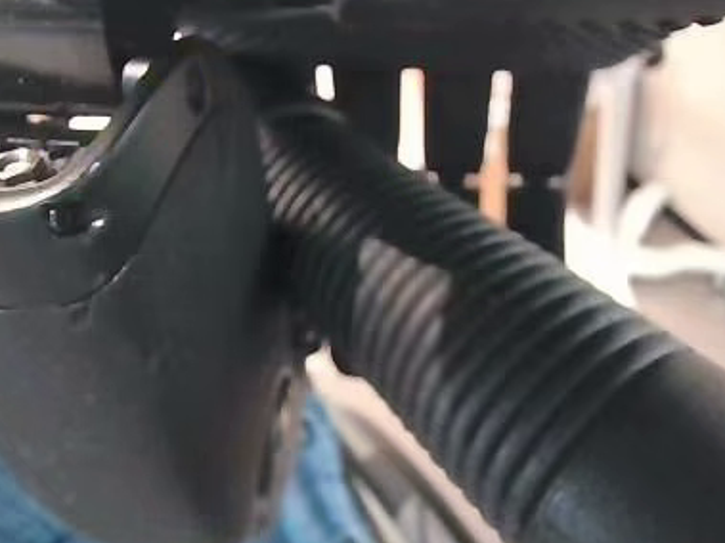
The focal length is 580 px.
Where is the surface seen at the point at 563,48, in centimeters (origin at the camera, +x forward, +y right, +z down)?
(7.6, 2.7, -3.0)

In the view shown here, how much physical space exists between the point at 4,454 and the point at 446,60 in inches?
3.28

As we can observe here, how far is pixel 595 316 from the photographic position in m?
0.07

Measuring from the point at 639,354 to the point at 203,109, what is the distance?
0.196ft

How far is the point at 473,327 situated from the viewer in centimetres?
6.9

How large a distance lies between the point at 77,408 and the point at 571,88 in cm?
9.5

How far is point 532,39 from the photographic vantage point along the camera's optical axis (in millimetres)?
74

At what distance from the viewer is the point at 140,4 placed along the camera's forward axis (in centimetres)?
6.1

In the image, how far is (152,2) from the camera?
0.06 m

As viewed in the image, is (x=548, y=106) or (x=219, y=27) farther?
(x=548, y=106)

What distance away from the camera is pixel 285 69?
0.321 feet

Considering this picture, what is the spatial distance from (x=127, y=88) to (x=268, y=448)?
0.06 metres

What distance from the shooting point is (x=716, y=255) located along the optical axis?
1.00 metres

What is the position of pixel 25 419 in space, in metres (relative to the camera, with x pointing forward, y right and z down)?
(0.075, -0.043, 0.019)

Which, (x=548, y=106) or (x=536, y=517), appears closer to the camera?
(x=536, y=517)

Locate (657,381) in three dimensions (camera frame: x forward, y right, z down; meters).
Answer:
(0.065, 0.034, 0.013)

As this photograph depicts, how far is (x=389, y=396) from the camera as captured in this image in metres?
0.08

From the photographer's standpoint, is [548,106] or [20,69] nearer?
[20,69]

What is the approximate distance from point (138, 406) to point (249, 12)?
1.97 inches

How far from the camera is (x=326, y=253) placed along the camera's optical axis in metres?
0.09

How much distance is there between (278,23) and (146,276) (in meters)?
0.04
